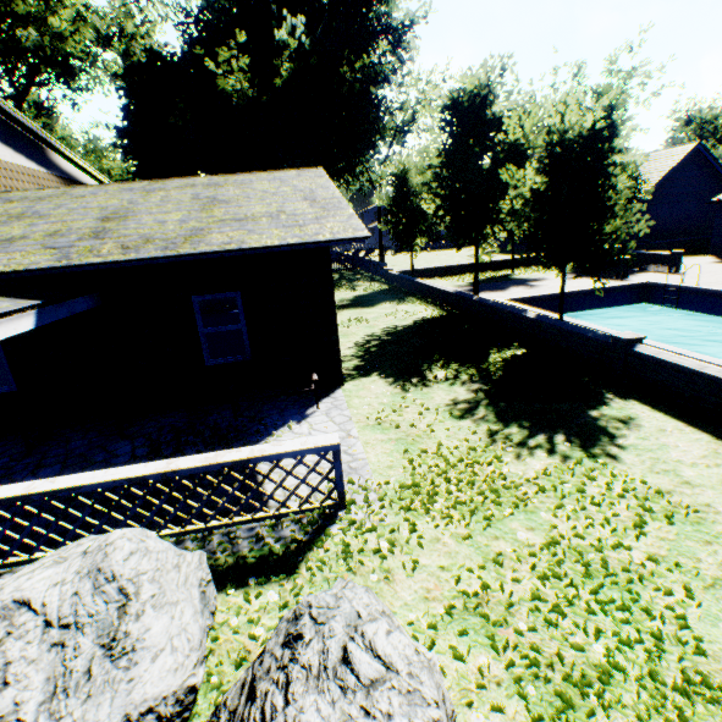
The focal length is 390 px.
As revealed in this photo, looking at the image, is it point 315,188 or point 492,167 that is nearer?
point 315,188

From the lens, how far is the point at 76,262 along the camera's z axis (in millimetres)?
6446

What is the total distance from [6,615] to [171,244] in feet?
19.7

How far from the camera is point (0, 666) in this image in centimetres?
235

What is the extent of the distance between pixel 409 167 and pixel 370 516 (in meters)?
22.4

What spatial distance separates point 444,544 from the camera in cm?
465

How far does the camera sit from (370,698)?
2.64m

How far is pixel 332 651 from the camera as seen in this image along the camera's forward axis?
3.01 meters

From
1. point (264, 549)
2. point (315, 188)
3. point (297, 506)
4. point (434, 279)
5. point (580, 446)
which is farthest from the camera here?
point (434, 279)

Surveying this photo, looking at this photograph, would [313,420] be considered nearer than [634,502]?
No

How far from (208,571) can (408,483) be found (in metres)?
3.11

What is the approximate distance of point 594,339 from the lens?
9.13 meters

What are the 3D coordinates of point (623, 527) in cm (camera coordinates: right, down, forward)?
(303, 192, 466)

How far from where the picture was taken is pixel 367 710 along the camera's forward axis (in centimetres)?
256

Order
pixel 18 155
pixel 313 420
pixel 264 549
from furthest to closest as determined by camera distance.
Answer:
pixel 18 155 → pixel 313 420 → pixel 264 549

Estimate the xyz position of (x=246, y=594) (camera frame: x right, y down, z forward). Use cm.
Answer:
(-120, 242, 408)

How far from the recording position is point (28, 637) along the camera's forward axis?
98.0 inches

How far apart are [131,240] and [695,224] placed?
137ft

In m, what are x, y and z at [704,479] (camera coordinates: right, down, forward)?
(4.57, 1.58, 5.38)

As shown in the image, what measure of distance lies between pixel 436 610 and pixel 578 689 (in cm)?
121

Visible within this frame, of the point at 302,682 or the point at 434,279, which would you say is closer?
the point at 302,682

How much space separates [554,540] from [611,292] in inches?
721

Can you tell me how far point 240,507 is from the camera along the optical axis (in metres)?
5.12
